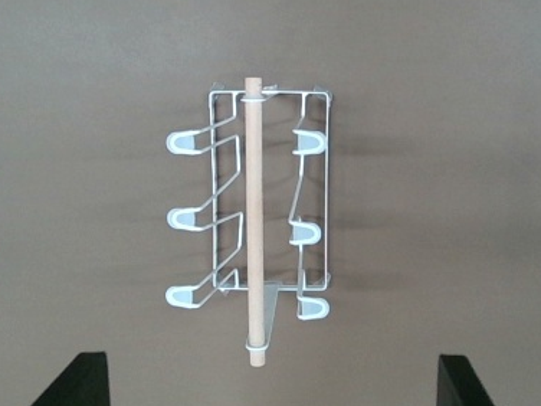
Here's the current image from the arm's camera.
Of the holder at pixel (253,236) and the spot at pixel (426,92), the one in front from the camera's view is the holder at pixel (253,236).
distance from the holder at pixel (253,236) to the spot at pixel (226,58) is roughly 239 mm
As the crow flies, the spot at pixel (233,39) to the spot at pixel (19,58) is 242 mm.
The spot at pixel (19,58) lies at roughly 634 mm from the camera.
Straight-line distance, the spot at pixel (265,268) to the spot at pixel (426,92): 273 mm.
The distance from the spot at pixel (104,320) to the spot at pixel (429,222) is 405 mm.
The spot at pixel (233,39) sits 609 mm from the camera.
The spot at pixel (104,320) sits 694 mm from the camera.
